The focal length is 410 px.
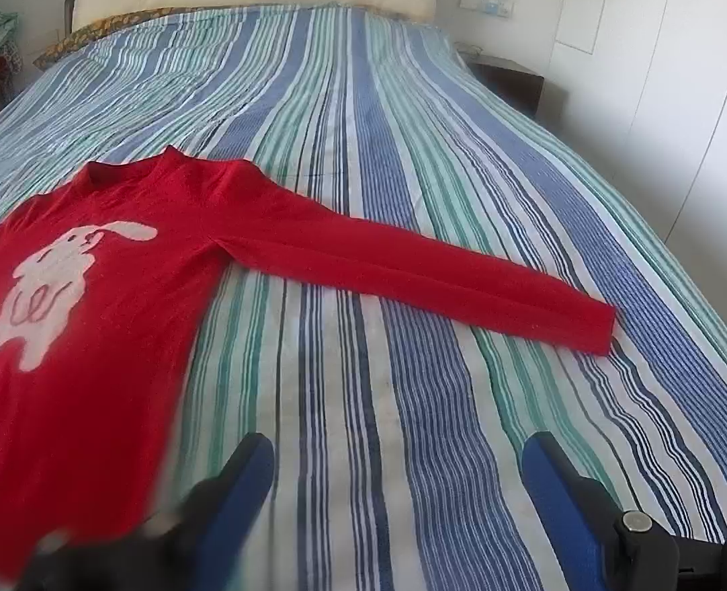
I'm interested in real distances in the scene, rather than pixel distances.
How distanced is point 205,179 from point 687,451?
530 millimetres

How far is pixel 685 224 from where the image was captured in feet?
3.269

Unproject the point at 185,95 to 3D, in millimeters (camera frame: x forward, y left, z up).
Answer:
(917, 464, 520)

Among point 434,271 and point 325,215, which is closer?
point 434,271

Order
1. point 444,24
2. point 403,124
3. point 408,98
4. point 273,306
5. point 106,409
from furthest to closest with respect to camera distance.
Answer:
point 444,24
point 408,98
point 403,124
point 273,306
point 106,409

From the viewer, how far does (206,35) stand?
49.43 inches

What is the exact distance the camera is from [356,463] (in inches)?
8.71

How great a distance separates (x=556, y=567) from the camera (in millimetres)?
151

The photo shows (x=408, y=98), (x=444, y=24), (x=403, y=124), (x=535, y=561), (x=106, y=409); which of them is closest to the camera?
(x=535, y=561)

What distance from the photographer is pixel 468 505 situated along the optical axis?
19.9cm

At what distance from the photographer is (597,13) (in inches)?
50.01

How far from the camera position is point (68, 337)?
273mm

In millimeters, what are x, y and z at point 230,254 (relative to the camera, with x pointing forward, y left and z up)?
(355, 118, 37)

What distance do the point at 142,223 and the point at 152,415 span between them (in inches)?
9.53

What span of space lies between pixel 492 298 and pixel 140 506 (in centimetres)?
29.2

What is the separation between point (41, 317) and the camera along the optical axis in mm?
288

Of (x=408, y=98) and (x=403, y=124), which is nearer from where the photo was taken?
(x=403, y=124)

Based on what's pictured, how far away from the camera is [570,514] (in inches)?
2.81

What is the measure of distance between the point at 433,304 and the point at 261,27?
57.81 inches

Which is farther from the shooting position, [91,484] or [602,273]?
[602,273]

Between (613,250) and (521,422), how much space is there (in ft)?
0.770

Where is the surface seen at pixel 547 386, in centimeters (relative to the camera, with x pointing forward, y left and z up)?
(26.8, -13.0, -6.3)

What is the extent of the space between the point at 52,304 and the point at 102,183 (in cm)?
23.8
